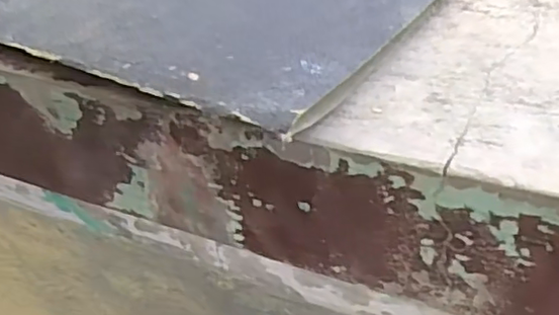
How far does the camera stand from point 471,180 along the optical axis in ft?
0.641

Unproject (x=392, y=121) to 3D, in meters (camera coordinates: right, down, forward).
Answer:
(0.038, -0.012, 0.218)

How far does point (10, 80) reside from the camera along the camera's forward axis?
0.890 feet

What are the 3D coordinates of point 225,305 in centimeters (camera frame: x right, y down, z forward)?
(-3.1, 8.5, 38.3)

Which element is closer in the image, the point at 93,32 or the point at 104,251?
the point at 93,32

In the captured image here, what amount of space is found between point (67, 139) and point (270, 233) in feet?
0.314

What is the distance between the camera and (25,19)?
28.0 centimetres

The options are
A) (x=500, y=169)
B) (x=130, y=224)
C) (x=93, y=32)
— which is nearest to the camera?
(x=500, y=169)

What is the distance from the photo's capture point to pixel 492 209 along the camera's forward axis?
0.648 feet

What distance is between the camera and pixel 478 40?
0.254 metres

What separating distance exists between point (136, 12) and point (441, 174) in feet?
0.485

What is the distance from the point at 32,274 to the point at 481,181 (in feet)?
1.265

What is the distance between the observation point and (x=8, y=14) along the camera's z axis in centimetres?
28.7

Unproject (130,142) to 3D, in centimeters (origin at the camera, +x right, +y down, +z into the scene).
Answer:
(-5.8, -0.6, 25.9)

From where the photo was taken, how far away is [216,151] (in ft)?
0.783

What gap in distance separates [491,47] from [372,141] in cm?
7.5

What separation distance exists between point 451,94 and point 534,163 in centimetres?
4.3

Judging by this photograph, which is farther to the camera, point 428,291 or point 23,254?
point 23,254

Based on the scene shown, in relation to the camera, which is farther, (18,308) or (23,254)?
(18,308)

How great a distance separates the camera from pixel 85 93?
0.254m

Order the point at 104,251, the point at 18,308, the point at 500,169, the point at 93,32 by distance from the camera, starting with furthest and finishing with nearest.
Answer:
the point at 18,308, the point at 104,251, the point at 93,32, the point at 500,169

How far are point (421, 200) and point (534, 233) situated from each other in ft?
0.114

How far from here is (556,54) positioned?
241 millimetres
